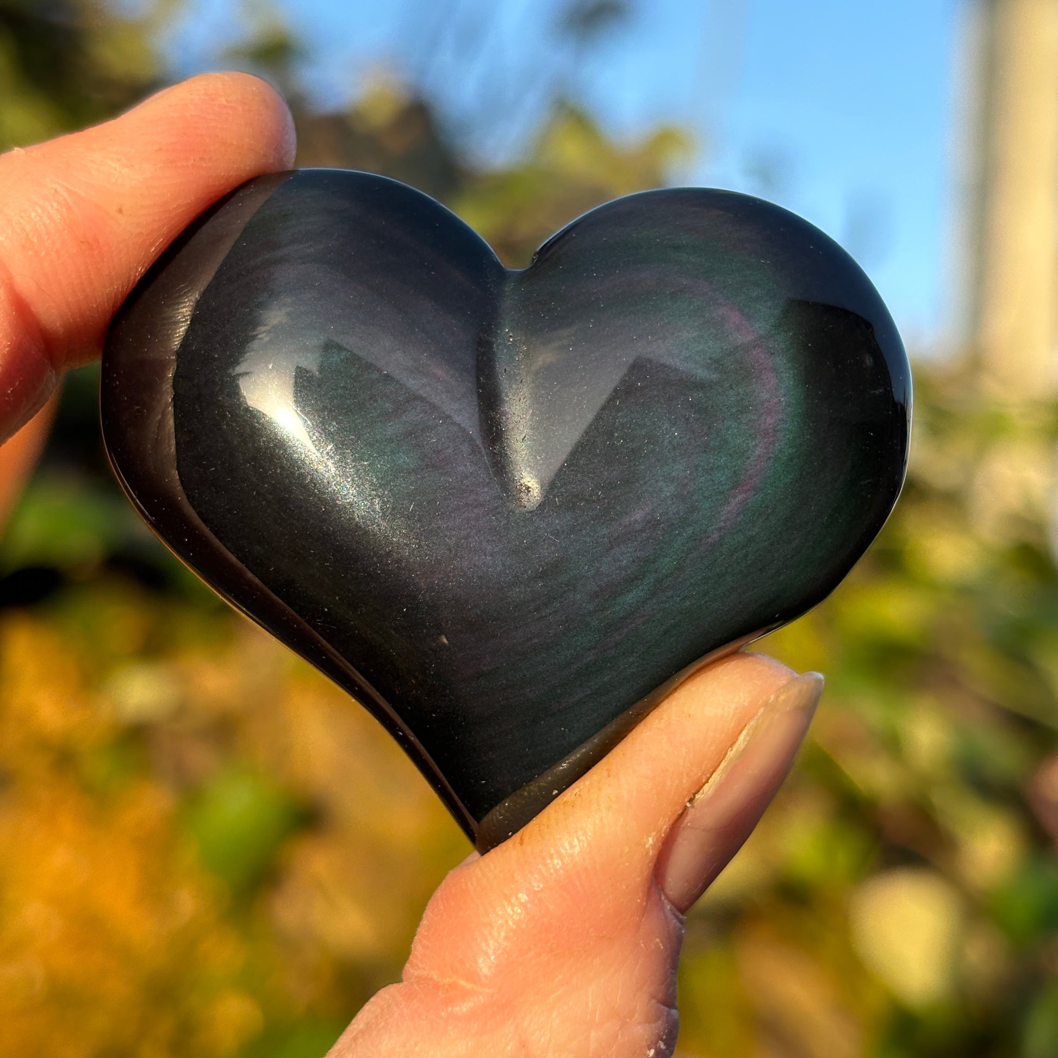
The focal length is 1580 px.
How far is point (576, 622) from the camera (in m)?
0.115
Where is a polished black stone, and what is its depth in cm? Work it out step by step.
Position in the image: (508, 455)
Edges: (108, 430), (901, 474)
Size in pixels = sqrt((901 - 108)^2 + (474 - 430)^2) = 794 px
Physical size: about 5.8 cm
Distance from the camera = focal length * physical size / size in pixels = 1580 * 5.8 / 794 = 11.5 cm
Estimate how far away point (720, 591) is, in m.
0.116
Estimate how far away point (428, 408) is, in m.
0.114
